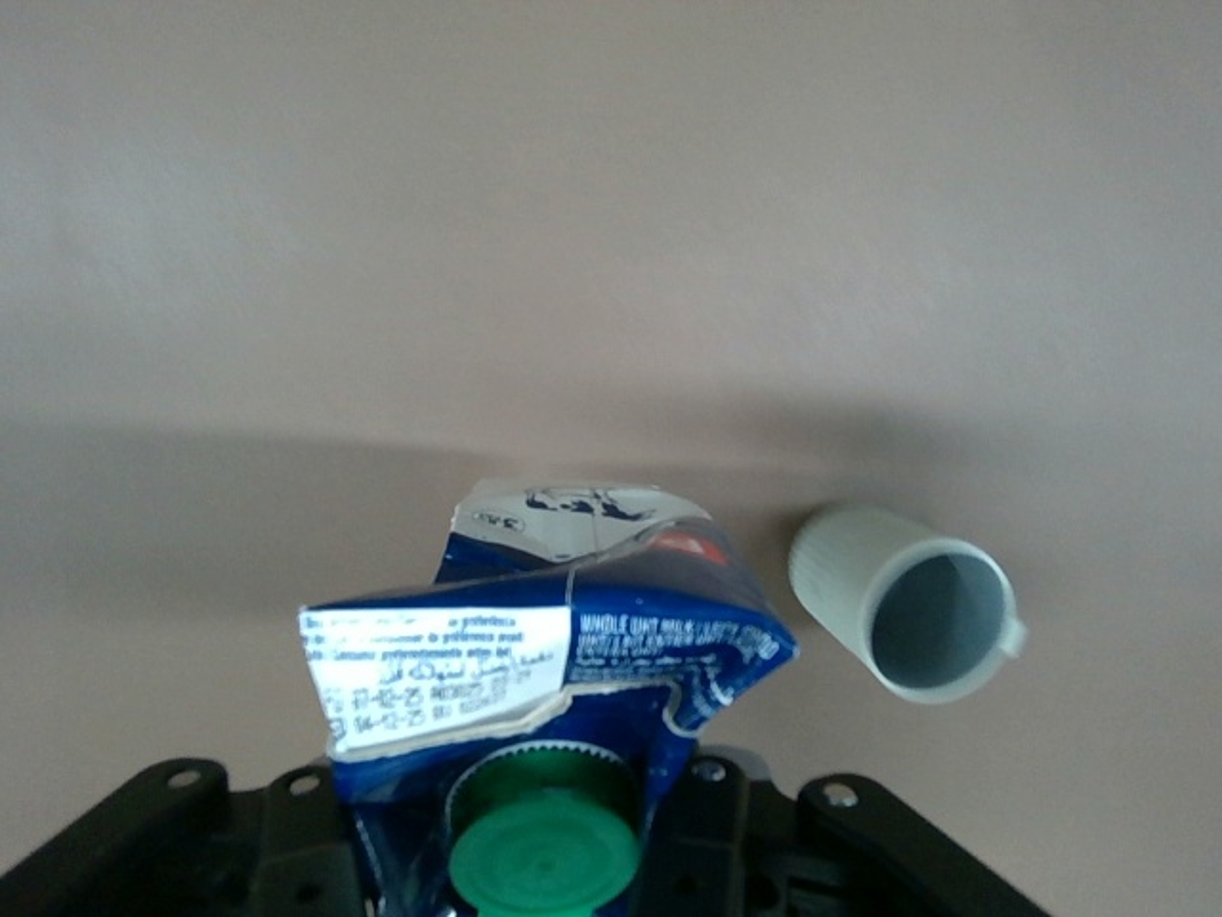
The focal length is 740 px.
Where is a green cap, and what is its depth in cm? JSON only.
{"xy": [541, 812], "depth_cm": 10.9}
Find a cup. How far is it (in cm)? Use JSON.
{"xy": [940, 644], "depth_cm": 39.6}
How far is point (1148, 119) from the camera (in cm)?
42.8
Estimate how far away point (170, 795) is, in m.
0.105
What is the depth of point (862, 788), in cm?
10.9
